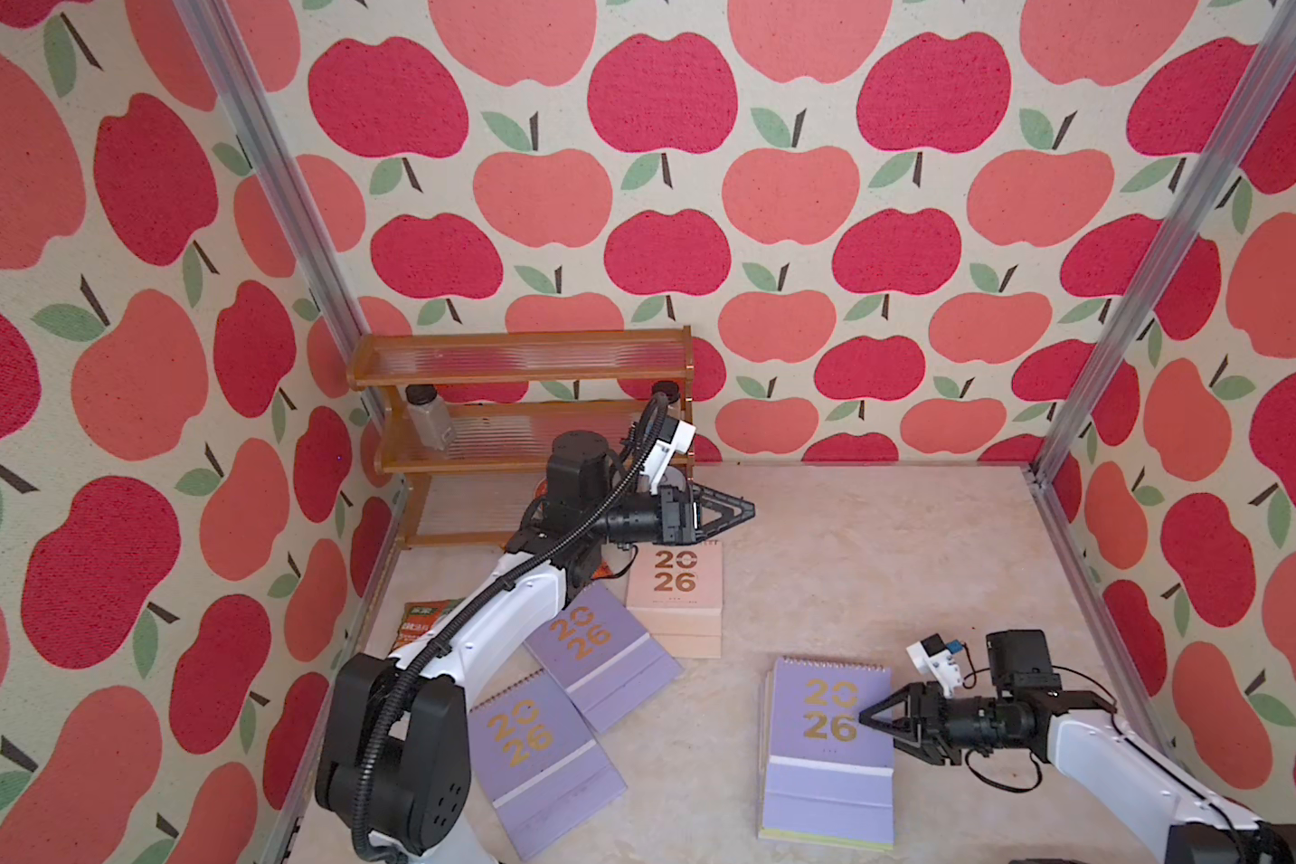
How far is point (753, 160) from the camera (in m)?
0.877
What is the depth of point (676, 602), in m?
1.033
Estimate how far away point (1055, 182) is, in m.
0.890
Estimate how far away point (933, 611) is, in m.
1.044
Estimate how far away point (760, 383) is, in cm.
114.1
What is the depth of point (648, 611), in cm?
103.3
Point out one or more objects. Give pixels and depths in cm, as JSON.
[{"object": "yellow-green calendar", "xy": [763, 833], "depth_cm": 79.6}, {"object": "wooden three-tier shelf rack", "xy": [470, 422], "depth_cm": 118.8}, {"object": "green snack bag", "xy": [418, 617], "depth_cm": 100.4}, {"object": "left glass spice jar", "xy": [427, 406], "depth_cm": 98.5}, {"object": "pink calendar near shelf", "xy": [676, 593], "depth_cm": 104.1}, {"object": "black corrugated cable hose", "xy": [608, 506], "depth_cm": 61.4}]
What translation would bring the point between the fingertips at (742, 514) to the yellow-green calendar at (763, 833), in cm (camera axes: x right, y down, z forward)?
2.8, 38.3, 3.4
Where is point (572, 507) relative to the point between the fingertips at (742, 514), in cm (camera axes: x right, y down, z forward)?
-17.9, -0.4, -9.3
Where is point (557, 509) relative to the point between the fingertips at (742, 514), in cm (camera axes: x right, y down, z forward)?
-19.6, -0.3, -8.4
